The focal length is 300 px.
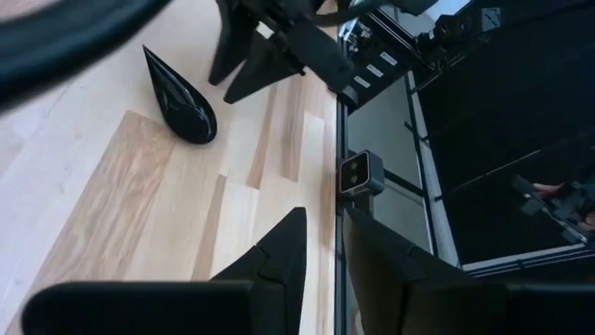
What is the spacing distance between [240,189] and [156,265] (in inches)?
3.91

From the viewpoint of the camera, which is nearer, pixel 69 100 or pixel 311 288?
pixel 69 100

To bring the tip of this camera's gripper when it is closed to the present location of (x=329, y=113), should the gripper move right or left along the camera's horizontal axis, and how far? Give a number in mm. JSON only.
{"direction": "right", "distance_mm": 33}

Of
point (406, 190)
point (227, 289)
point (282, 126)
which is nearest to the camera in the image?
point (227, 289)

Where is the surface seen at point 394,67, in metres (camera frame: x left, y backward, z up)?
(-0.224, -0.706, 0.243)

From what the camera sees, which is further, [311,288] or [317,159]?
[317,159]

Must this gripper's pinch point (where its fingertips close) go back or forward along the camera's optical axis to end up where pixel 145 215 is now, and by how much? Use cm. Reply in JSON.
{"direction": "forward", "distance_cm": 12.2}

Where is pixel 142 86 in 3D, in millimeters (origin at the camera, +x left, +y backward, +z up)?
(145, -277, 78)

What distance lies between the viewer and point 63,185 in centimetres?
21.0

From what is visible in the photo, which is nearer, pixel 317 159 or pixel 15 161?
pixel 15 161

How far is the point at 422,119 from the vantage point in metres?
2.620

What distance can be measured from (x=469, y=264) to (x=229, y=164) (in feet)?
6.494

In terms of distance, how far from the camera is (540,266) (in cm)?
154.0

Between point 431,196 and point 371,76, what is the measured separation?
1.740 meters

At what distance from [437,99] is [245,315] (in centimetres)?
284.0

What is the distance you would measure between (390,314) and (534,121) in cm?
224.7

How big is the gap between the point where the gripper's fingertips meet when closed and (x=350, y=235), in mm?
16

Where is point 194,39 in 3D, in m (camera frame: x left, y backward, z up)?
(0.118, -0.339, 0.148)

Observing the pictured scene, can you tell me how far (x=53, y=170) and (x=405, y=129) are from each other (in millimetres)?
2526

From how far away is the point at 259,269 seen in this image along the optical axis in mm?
62

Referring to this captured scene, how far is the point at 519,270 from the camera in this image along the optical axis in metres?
1.611

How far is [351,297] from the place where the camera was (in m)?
0.313

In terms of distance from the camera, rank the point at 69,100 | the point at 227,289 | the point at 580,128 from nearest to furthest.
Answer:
1. the point at 227,289
2. the point at 69,100
3. the point at 580,128

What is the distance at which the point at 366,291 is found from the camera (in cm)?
8.1

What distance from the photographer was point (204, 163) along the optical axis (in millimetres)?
280

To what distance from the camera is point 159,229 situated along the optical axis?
0.233m

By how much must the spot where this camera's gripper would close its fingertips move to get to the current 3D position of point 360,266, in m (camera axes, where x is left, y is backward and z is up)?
(-0.007, 0.024, -0.008)
